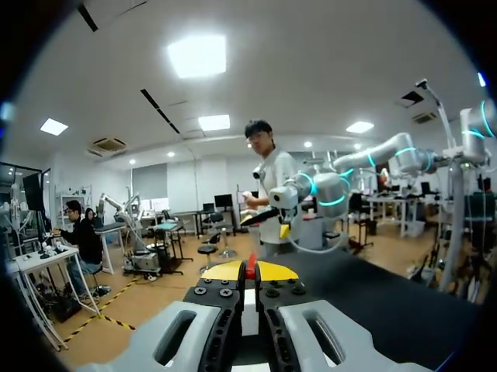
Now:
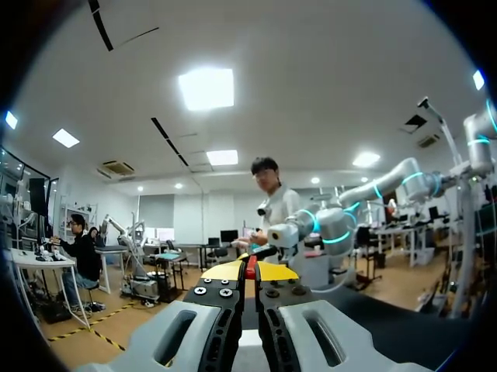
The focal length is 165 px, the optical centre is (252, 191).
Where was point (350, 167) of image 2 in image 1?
[343, 133]
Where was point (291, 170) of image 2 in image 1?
[285, 134]
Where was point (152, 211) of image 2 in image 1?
[146, 182]
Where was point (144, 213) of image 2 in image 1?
[137, 185]
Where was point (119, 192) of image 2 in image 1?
[112, 168]
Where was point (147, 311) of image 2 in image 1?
[151, 285]
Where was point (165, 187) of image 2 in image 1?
[157, 157]
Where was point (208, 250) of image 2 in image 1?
[203, 216]
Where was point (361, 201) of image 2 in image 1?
[355, 168]
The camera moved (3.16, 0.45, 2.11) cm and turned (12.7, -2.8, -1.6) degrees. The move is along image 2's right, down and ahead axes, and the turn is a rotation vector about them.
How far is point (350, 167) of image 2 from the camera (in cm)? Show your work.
Match in image 1: (343, 133)
Lens distortion: too large to triangulate
Depth ≈ 420.6 cm
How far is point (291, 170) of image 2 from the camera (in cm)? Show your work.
Match in image 1: (285, 134)
Lens distortion: small
Without the rotation = (285, 134) rotated by (-12.7, 2.8, 1.6) degrees = (293, 173)
Shift in y = 173 − 170 = 3 px, too small to triangulate
Depth ≈ 412.8 cm
